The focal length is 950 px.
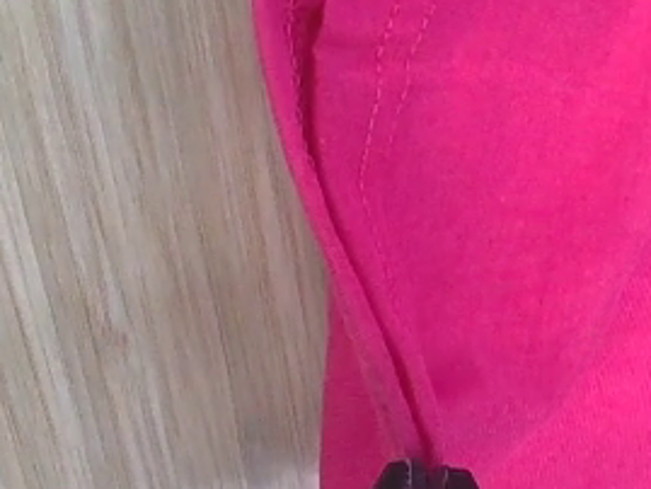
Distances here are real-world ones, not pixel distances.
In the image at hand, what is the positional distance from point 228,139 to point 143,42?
2.1 cm

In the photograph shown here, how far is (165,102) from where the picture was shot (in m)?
0.173

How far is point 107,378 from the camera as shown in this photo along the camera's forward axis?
0.587 feet

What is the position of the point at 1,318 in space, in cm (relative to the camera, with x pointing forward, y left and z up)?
(17.2, 5.6, -1.3)

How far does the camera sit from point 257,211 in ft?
0.595

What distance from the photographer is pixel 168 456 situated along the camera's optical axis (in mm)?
185

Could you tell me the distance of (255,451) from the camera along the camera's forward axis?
190 millimetres

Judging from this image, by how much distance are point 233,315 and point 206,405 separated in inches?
0.73

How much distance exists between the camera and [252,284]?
0.184 m

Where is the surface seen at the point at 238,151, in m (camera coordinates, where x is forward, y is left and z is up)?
(0.178, 0.015, 0.016)

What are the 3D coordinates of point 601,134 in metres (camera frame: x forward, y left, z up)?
(0.194, -0.057, 0.023)

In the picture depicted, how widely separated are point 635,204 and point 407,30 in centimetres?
6.1

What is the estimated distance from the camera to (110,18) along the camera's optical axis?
16.8 cm

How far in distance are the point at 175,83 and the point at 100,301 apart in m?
0.041

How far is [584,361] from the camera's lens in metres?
0.200

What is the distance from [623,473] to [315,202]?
0.099 meters

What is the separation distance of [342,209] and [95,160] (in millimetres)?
44

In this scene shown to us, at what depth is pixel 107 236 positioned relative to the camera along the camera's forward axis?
17.4 cm
